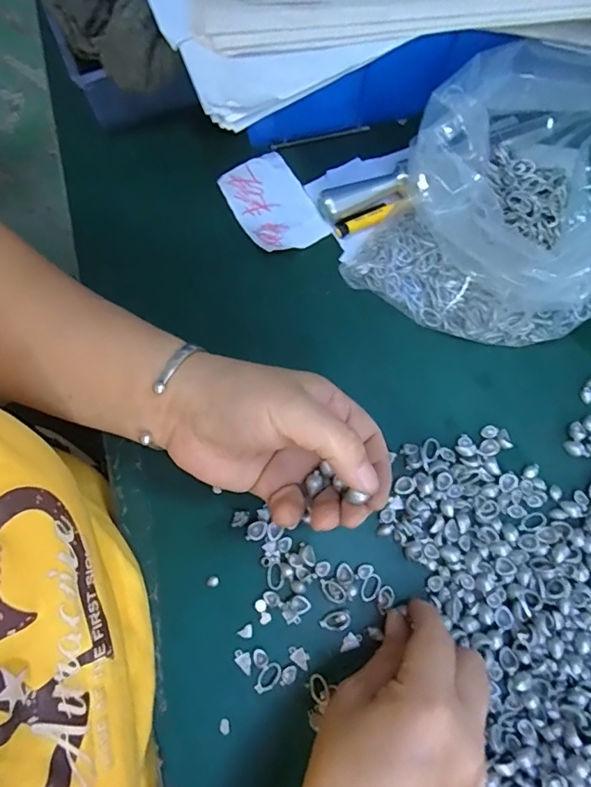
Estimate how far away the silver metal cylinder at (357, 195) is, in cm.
34.7
